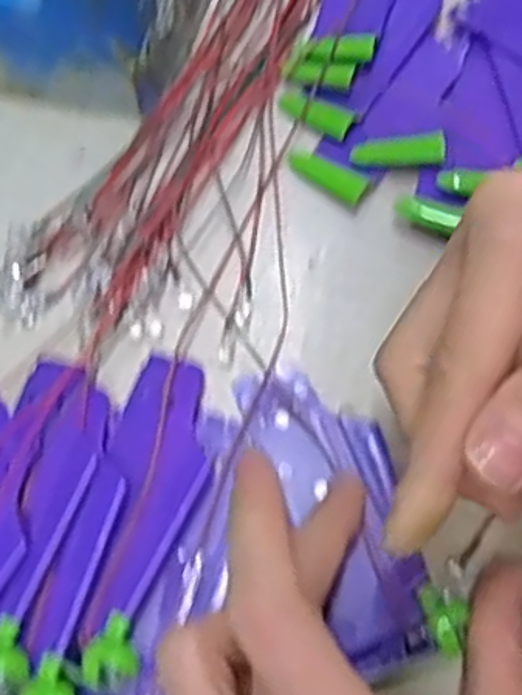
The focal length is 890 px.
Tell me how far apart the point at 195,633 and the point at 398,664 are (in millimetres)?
59

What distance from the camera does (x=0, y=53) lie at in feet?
0.991

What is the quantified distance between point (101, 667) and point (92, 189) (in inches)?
5.91

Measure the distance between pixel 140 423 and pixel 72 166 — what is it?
0.320 ft

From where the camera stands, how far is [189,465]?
27.3 cm

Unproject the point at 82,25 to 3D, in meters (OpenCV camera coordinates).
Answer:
(-0.058, -0.105, 0.277)

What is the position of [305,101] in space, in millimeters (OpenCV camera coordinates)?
(16, -90, 316)

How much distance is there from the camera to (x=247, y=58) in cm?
31.9

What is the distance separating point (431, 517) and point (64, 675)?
106 mm

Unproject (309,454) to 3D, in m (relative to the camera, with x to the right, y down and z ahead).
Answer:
(0.014, 0.031, 0.276)

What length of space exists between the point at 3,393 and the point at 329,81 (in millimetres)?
155

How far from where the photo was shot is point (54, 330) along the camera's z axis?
291 millimetres

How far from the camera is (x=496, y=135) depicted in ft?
0.995

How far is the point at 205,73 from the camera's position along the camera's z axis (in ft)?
1.043

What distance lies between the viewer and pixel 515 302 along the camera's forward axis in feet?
0.701

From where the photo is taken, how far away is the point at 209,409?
28.3cm

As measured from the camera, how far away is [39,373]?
0.934ft

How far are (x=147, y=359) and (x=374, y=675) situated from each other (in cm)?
11.2
